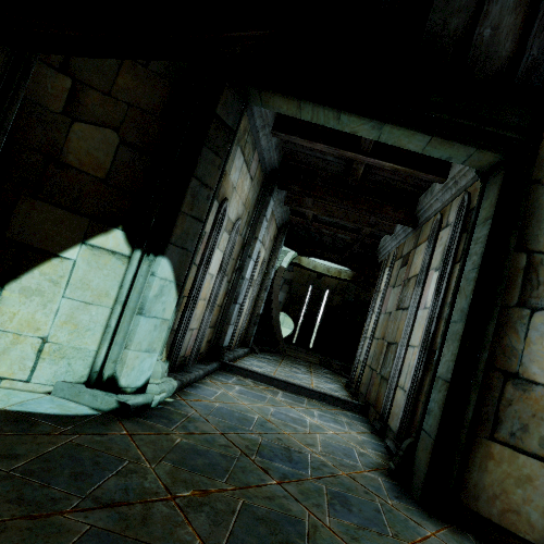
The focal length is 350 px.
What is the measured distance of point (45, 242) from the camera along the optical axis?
3374 mm

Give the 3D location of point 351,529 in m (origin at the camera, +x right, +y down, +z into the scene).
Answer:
(0.59, 1.89, 2.42)

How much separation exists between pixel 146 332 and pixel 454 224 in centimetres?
421

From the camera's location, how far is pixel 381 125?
3.75 meters

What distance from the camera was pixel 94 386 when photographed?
3.45 metres

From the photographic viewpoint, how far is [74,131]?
345cm

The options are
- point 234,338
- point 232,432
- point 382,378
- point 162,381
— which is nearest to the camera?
point 232,432

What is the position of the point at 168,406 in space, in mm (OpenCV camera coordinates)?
(-1148, 1511, 3946)

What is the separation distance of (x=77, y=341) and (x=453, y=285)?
423 centimetres

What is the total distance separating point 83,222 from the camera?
3491mm

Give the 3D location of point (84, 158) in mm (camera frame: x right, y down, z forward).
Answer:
(-1741, -1057, 3488)

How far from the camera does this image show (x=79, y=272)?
3485 mm

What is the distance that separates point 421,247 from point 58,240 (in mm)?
5495

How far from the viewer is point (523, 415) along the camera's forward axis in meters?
2.84

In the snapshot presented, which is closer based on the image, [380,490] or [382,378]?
[380,490]

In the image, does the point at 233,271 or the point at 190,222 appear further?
the point at 233,271

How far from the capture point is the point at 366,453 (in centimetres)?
421

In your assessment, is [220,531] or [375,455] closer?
[220,531]

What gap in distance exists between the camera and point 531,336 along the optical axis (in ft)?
9.73

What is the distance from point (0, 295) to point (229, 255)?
10.7ft

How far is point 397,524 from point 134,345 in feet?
9.31

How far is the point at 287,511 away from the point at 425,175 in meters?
4.96

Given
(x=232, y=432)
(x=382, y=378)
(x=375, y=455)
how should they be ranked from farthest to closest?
(x=382, y=378), (x=375, y=455), (x=232, y=432)
